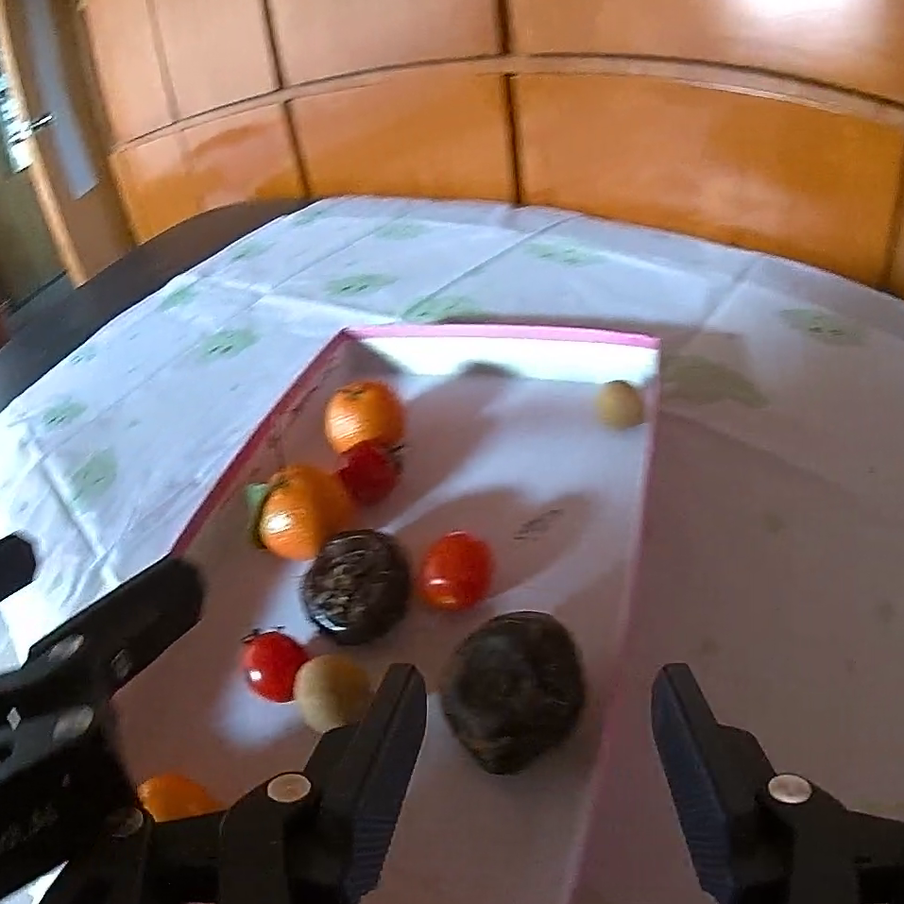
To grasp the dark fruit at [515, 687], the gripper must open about 4.6 cm.
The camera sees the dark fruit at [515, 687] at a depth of 16.5 cm.
